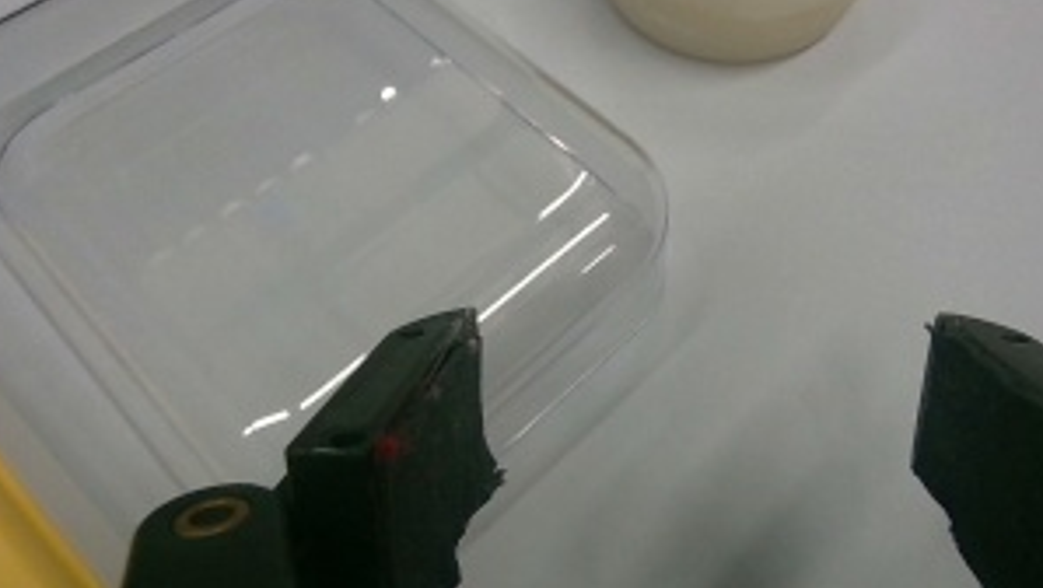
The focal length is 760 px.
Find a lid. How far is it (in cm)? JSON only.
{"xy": [271, 169], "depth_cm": 16.3}
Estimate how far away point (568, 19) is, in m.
0.183
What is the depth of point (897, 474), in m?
0.137
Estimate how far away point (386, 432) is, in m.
0.072
